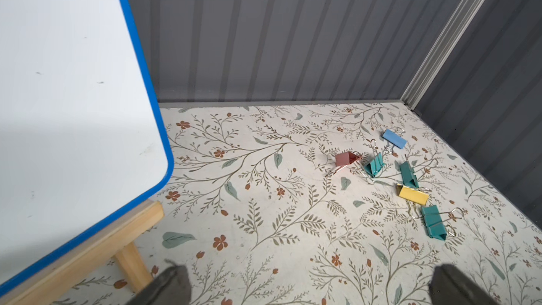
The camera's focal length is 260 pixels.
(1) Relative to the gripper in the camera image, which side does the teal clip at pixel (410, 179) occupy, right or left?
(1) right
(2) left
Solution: (1)
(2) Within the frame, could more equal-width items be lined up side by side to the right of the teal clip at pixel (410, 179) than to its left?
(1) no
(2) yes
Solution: (1)
